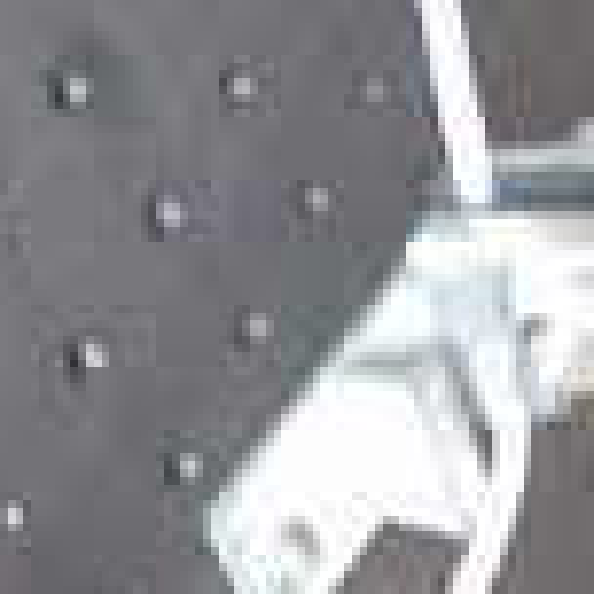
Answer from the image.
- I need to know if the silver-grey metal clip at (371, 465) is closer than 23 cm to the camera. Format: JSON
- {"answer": true}
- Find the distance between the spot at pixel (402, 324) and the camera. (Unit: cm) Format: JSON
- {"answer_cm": 17.9}
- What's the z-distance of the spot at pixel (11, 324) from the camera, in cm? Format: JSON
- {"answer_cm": 12.9}
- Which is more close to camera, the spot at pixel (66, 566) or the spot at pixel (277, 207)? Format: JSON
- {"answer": "spot at pixel (66, 566)"}
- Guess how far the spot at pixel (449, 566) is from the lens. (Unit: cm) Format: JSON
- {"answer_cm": 19.6}
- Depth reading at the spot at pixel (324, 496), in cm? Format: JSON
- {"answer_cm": 16.6}
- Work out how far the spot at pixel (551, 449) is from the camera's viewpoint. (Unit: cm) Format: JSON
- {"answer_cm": 22.2}
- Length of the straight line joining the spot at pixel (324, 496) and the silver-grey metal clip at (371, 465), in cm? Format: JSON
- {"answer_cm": 1.1}
